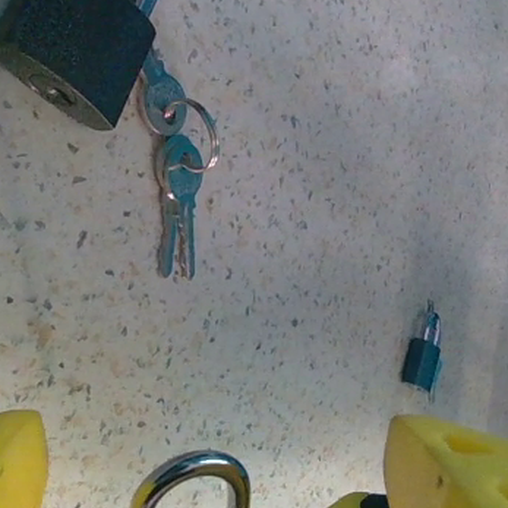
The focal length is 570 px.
**Question:** Which half of the photo would you search to find the black padlock at (x=68, y=28), right or left? Return JSON.
**Answer:** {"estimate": "left"}

**Question:** Suppose someone mistakenly exchanged the positions of the black padlock at (x=68, y=28) and the small padlock at (x=420, y=360). Would the small padlock at (x=420, y=360) end up on the right or left of the black padlock at (x=68, y=28) from this camera's view? Return JSON.
**Answer:** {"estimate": "left"}

**Question:** If the camera's view of one object were obstructed by the other after lining them up, which would be getting obstructed, the black padlock at (x=68, y=28) or the small padlock at (x=420, y=360)? Return JSON.
**Answer:** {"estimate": "the small padlock"}

